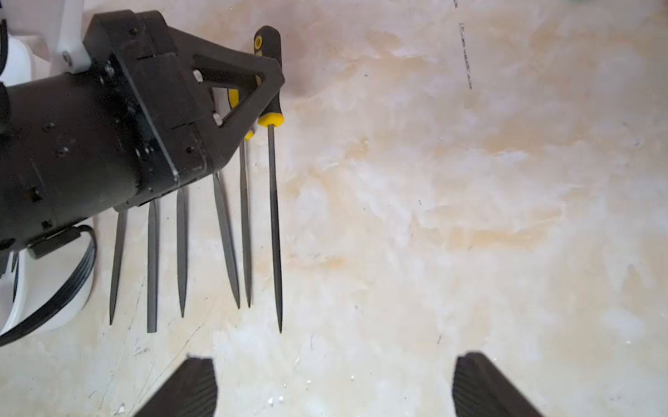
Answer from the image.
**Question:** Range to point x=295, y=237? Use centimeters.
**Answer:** about 26.5 centimeters

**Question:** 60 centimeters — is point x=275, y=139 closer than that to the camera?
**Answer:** yes

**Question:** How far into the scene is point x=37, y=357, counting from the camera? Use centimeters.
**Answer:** about 35.2 centimeters

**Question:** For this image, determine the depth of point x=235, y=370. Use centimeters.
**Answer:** about 27.4 centimeters

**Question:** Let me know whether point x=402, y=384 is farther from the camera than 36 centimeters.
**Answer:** no

